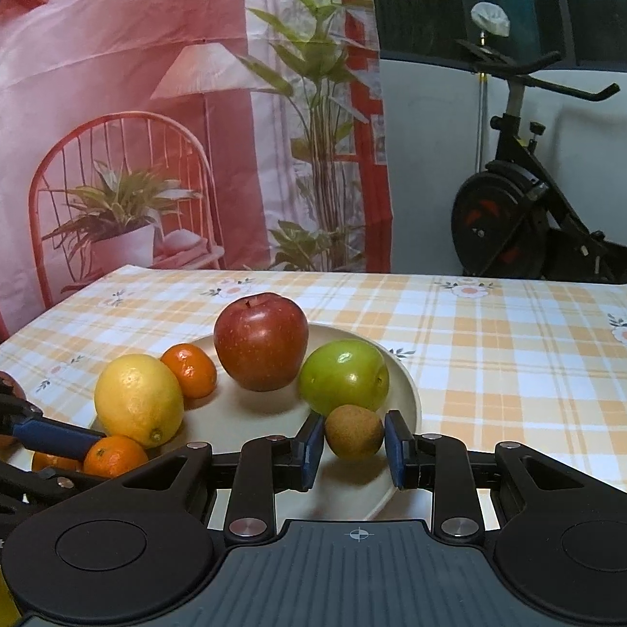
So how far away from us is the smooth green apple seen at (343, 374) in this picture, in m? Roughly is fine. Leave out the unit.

0.18

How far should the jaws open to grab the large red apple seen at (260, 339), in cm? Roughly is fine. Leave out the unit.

6

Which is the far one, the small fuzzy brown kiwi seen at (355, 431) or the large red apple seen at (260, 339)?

large red apple

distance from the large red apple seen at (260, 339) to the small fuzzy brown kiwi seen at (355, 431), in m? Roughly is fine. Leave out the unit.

0.09

